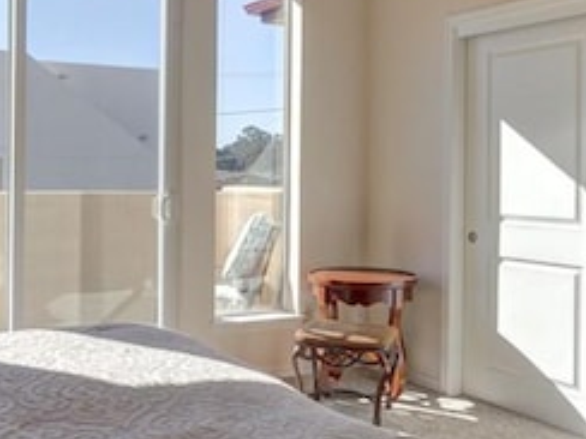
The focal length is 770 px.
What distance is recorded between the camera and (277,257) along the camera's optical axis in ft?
15.0

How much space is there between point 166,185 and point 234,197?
439 millimetres

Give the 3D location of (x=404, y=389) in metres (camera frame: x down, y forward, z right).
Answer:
(0.93, 4.37, 0.60)

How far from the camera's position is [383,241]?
185 inches

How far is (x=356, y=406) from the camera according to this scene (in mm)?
3938

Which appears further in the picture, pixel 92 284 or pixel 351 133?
pixel 351 133

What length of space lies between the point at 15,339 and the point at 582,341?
262 cm

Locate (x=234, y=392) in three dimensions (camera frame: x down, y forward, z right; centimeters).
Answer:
(37, 168, -13)

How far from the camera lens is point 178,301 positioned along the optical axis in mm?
4136

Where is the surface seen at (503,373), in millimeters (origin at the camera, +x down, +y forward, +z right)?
(774, 4102, 1058)

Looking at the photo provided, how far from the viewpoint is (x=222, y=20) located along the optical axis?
423 cm

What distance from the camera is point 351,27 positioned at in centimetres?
463

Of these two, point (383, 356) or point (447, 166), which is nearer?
point (383, 356)

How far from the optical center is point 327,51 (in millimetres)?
4551

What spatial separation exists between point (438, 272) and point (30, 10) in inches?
101

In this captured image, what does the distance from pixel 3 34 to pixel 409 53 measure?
2.24m

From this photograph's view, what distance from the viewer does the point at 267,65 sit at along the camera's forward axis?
4433mm

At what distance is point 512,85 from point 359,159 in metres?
1.09

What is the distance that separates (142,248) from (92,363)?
2242mm

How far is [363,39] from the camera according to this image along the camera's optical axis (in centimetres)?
469
